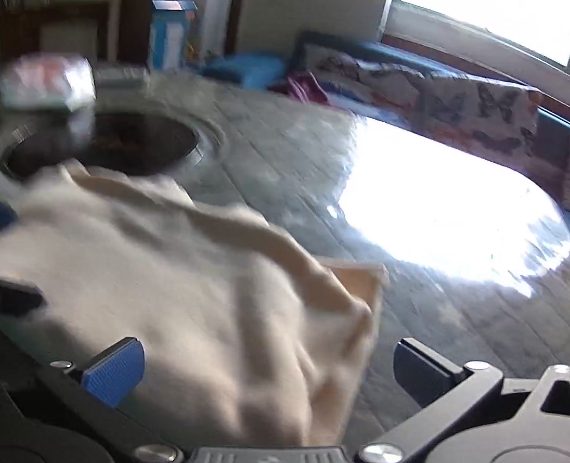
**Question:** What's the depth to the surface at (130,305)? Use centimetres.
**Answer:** 18.4 centimetres

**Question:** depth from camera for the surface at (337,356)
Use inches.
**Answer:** 7.4 inches

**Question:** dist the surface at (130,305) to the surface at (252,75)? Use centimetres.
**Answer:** 137.7 centimetres

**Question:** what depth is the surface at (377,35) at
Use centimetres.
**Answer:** 182.0 centimetres

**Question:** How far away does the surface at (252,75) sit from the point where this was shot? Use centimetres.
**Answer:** 140.4 centimetres

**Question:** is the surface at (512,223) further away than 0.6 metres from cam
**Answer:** no

